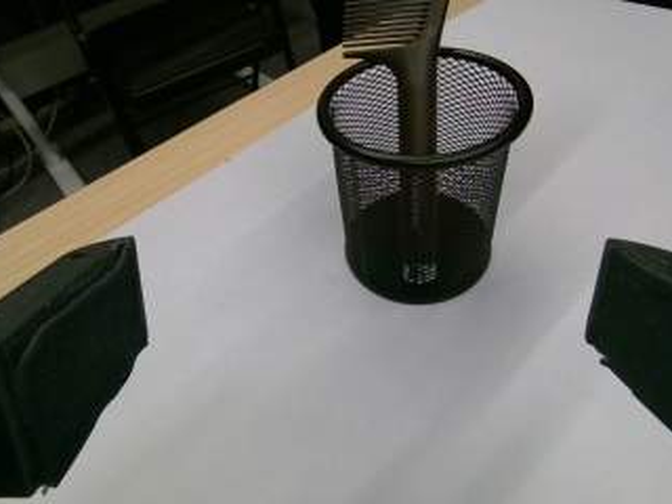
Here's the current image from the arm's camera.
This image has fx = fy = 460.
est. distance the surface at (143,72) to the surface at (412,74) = 93.5 centimeters.
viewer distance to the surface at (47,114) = 163.0 centimeters.
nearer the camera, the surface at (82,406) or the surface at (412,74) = The surface at (82,406).
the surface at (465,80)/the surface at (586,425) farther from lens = The surface at (465,80).
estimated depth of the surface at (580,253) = 25.3 centimeters.
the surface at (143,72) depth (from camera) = 95.5 centimeters.
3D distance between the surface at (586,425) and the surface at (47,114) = 192.6 centimeters.
